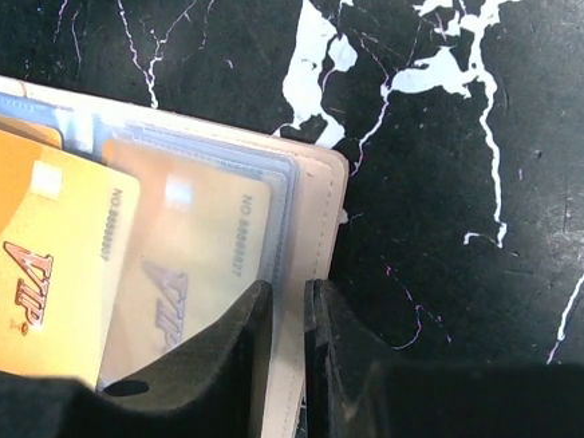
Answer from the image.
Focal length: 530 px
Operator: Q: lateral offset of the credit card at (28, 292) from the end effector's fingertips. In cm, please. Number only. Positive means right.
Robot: -8.4
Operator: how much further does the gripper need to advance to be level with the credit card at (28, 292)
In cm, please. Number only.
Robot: 1.0
